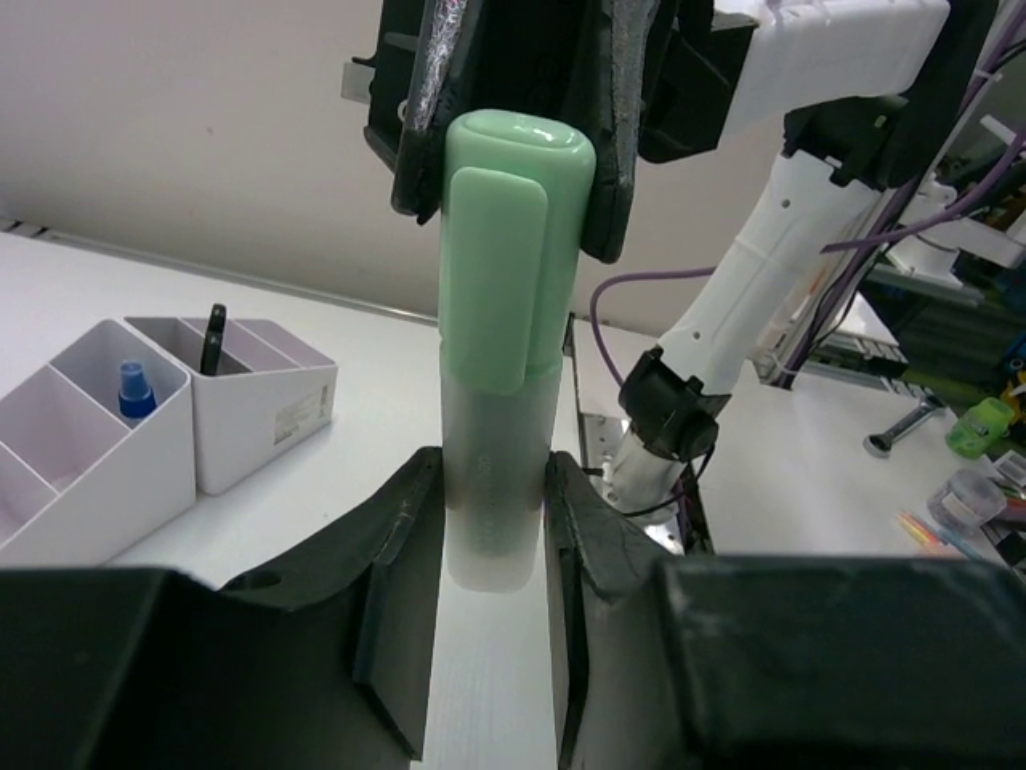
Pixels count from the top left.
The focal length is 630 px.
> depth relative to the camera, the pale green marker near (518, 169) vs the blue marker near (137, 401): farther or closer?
Closer
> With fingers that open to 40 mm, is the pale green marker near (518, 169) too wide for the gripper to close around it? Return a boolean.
False
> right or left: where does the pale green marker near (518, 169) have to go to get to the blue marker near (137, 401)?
Left
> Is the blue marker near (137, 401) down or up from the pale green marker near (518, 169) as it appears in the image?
Down
